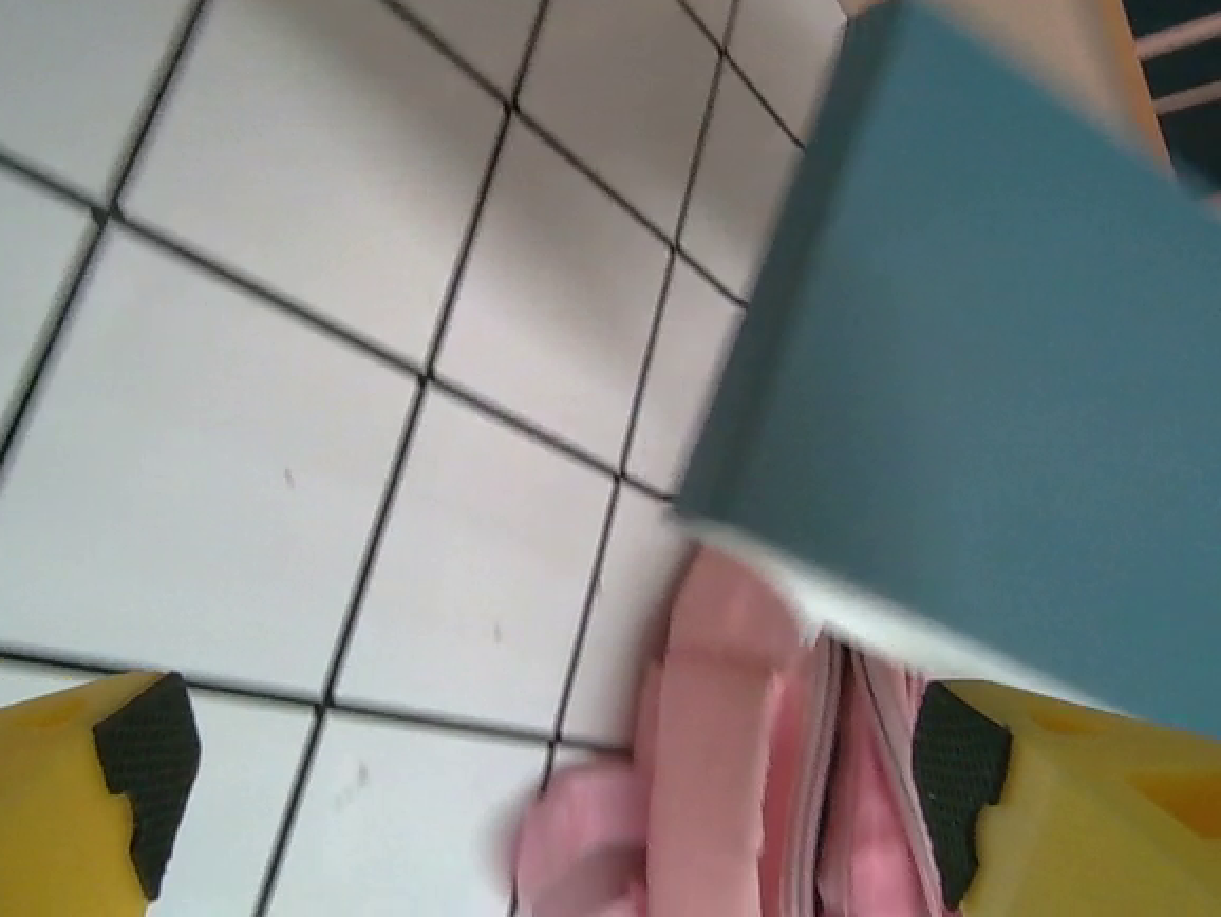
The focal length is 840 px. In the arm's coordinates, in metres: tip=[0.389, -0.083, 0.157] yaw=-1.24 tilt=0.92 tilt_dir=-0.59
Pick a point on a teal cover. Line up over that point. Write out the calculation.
Teal cover: pixel (989, 370)
Where the gripper would land: (103, 580)
Gap right in the image ≈ 0.072 m
Gap up in the image ≈ 0.043 m
Image right, in the arm's axes = (cos(yaw), sin(yaw)) = (cos(-1.24), sin(-1.24)) = (0.325, -0.946)
Image up, in the arm's axes = (-sin(yaw), cos(yaw)) = (0.946, 0.325)
Move = gap right × image right + gap up × image up = 0.072 × (0.325, -0.946) + 0.043 × (0.946, 0.325) = (0.064, -0.054) m
Target = tip + move = (0.389, -0.083) + (0.064, -0.054) = (0.453, -0.137) m
Length of the move = √(0.064² + (-0.054)²) = 0.084 m
Lined up before the move (within 0.02 m)? 0.084 ≥ 0.02, so no
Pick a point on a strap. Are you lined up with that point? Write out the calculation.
Strap: pixel (710, 770)
Where the gripper would land: (103, 580)
Gap right in the image ≈ 0.182 m
Gap up in the image ≈ -0.079 m
Image right, in the arm's axes = (cos(yaw), sin(yaw)) = (cos(-1.24), sin(-1.24)) = (0.325, -0.946)
Image up, in the arm's axes = (-sin(yaw), cos(yaw)) = (0.946, 0.325)
Move = gap right × image right + gap up × image up = 0.182 × (0.325, -0.946) + (-0.079) × (0.946, 0.325) = (-0.016, -0.198) m
Target = tip + move = (0.389, -0.083) + (-0.016, -0.198) = (0.373, -0.281) m
Length of the move = √((-0.016)² + (-0.198)²) = 0.199 m
Lined up (within 0.02 m)? 0.199 ≥ 0.02, so no
